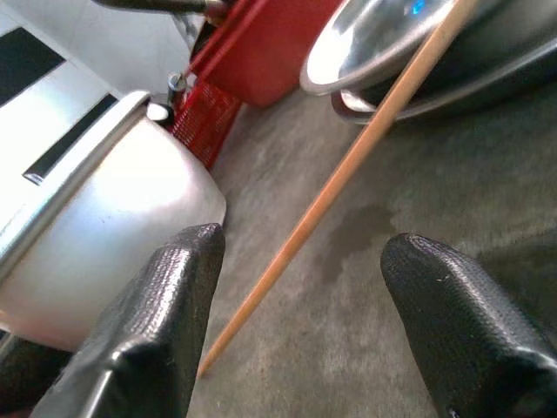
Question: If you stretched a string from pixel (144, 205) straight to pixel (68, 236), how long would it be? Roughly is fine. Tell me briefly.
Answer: About 5 centimeters, straight-line.

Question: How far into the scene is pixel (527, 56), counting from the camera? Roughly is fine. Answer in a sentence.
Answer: The camera is 10 centimeters from pixel (527, 56).

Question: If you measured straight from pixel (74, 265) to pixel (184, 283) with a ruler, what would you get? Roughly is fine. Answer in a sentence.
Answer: They're about 20 centimeters apart.

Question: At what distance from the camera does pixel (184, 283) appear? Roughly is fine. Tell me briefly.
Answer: 7 centimeters or so.

